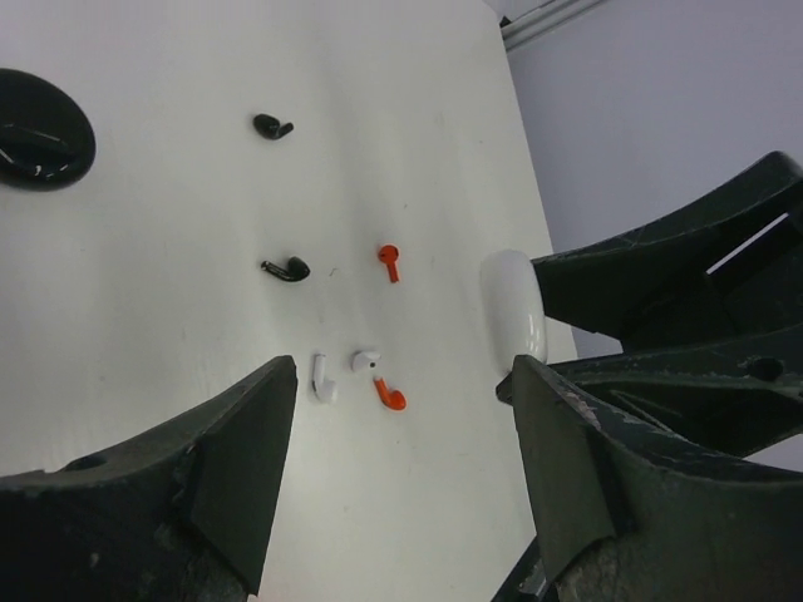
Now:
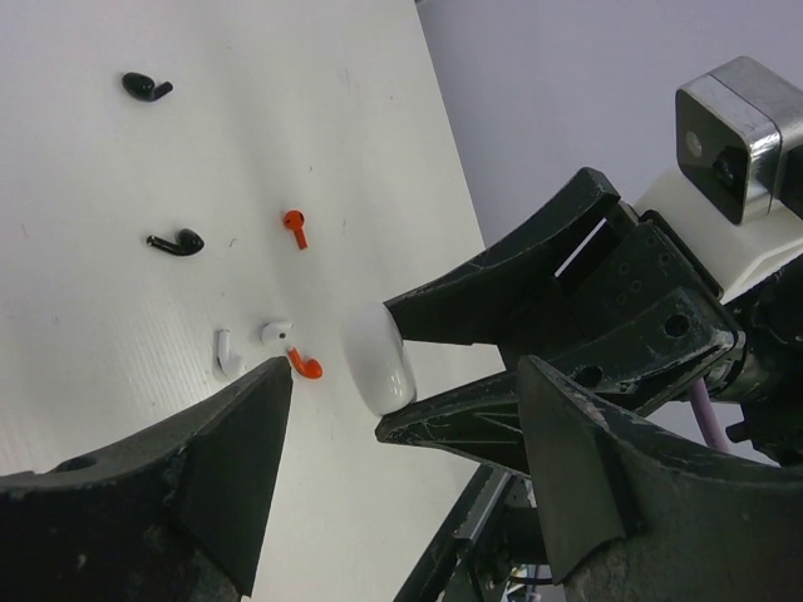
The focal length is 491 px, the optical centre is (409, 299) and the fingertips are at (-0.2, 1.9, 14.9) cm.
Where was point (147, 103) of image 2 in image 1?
[271, 141]
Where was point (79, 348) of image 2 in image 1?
[199, 360]
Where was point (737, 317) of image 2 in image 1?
out of view
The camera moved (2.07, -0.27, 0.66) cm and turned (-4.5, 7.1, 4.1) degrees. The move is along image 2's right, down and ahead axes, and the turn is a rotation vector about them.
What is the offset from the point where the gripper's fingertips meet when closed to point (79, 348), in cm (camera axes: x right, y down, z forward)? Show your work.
In image 1: (199, 360)
Lens distortion: small
With the camera's turn undone = (199, 360) rotated by (4.5, -7.1, -4.1) degrees = (129, 342)
Disparity in x = 129 − 79 = 50 px
Pixels from centre = 129 − 409 = -280 px
Depth = (focal length × move right − pixels from centre × move ahead) / disparity = (491 × 2.07 − (-280) × 0.66) / 50 = (1016.37 − (-184.8)) / 50 = 1201.17 / 50 = 24.0 cm
Right of the camera ≈ -16.3 cm
Down from the camera ≈ 2.4 cm
Offset = (right, down, depth) − fingertips = (-16.3, 2.4, 24.0) − (-0.2, 1.9, 14.9) = (-16.1, 0.5, 9.1) cm
Between the fingers? no
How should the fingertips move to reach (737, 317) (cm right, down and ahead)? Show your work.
In image 1: out of view, so can't triangulate
Estimated depth ≈ 22.4 cm
Right of the camera ≈ 15.2 cm
Down from the camera ≈ 0.8 cm
Offset = (right, down, depth) − fingertips = (15.2, 0.8, 22.4) − (-0.2, 1.9, 14.9) = (15.4, -1.1, 7.5) cm
Between the fingers? no
